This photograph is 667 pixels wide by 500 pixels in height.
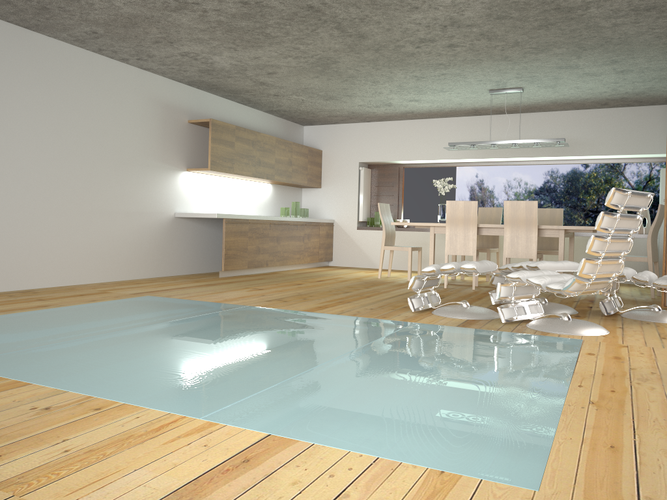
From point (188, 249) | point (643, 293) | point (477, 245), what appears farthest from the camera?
point (477, 245)

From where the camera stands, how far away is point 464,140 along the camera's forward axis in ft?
29.5

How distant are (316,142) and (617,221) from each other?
691cm

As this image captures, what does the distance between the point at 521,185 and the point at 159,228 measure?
5473 millimetres

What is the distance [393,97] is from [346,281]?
2607 millimetres

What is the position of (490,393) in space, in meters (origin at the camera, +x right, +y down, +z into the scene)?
(0.65, 0.67, 2.40)

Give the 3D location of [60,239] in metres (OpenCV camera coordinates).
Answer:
(-2.74, 0.07, 5.80)

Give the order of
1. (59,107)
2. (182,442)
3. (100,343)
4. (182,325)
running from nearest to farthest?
(182,442) < (100,343) < (182,325) < (59,107)

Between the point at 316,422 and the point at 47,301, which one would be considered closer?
the point at 316,422

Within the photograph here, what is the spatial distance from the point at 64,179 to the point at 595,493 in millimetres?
5624

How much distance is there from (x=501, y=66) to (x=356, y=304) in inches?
123

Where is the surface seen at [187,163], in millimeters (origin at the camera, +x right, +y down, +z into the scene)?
(-1894, -894, 7478)

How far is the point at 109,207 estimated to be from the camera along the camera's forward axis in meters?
6.34

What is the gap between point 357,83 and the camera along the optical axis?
23.3ft

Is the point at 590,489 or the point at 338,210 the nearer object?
the point at 590,489

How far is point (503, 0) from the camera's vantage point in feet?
14.5

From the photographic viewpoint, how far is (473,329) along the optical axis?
3.96 meters

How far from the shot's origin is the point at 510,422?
6.68 ft

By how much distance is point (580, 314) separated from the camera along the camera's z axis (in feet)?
15.9

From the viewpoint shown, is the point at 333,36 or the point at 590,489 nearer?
the point at 590,489

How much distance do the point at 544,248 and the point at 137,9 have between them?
19.3 ft

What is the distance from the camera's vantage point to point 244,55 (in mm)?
6043

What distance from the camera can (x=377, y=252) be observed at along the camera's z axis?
31.5ft
